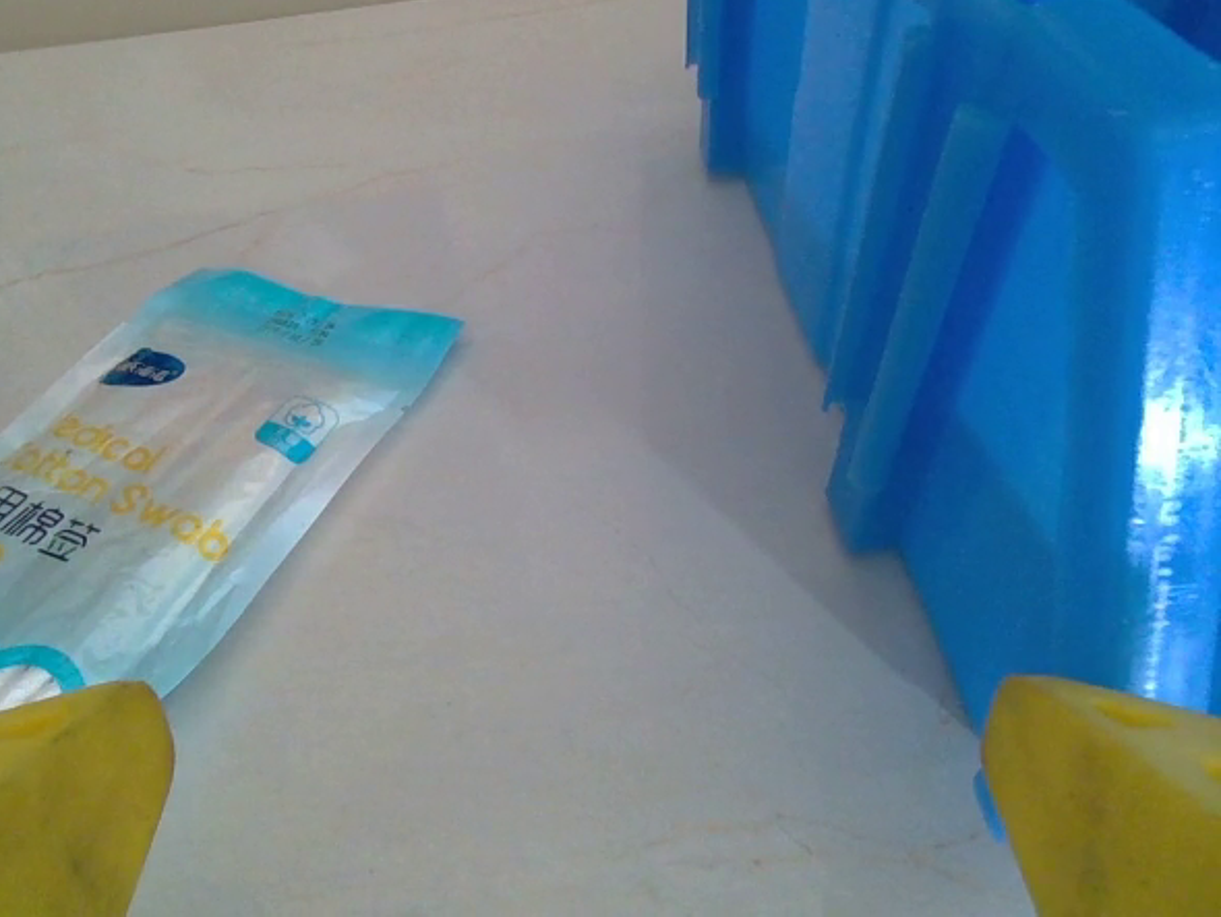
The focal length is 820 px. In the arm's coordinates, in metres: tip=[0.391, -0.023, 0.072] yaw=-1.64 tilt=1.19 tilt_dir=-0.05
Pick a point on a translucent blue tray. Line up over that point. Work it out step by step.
Translucent blue tray: at (992, 234)
Going straight down, the gripper lands at: (596, 857)
Error right in the image ≈ 0.057 m
Error up in the image ≈ 0.051 m
Image right, in the arm's axes = (cos(yaw), sin(yaw)) = (cos(-1.64), sin(-1.64)) = (-0.069, -0.998)
Image up, in the arm's axes = (-sin(yaw), cos(yaw)) = (0.998, -0.069)
Move = error right × image right + error up × image up = 0.057 × (-0.069, -0.998) + 0.051 × (0.998, -0.069) = (0.047, -0.060) m
Target = tip + move = (0.391, -0.023) + (0.047, -0.060) = (0.438, -0.083) m
Length of the move = √(0.047² + (-0.060)²) = 0.076 m
Already lined up (within 0.02 m)? 0.076 ≥ 0.02, so no
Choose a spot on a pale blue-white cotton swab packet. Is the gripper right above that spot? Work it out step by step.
Pale blue-white cotton swab packet: at (166, 504)
Going straight down, the gripper lands at: (596, 857)
Error right in the image ≈ -0.091 m
Error up in the image ≈ 0.069 m
Image right, in the arm's axes = (cos(yaw), sin(yaw)) = (cos(-1.64), sin(-1.64)) = (-0.069, -0.998)
Image up, in the arm's axes = (-sin(yaw), cos(yaw)) = (0.998, -0.069)
Move = error right × image right + error up × image up = -0.091 × (-0.069, -0.998) + 0.069 × (0.998, -0.069) = (0.075, 0.086) m
Target = tip + move = (0.391, -0.023) + (0.075, 0.086) = (0.466, 0.063) m
Length of the move = √(0.075² + 0.086²) = 0.114 m
Lined up (within 0.02 m)? 0.114 ≥ 0.02, so no
